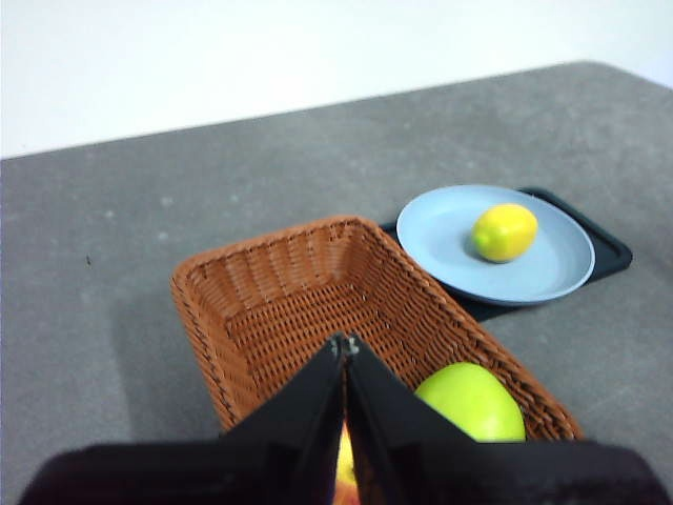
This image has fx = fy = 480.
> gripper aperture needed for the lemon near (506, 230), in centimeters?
Looks like 6.7 cm.
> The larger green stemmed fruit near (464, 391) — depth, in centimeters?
It's 29.3 cm away.
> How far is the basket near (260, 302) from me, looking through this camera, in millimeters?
Looks like 443 mm.
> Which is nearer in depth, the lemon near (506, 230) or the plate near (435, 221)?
It looks like the lemon is nearer.
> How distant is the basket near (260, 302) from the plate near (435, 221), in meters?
0.234 m or so.
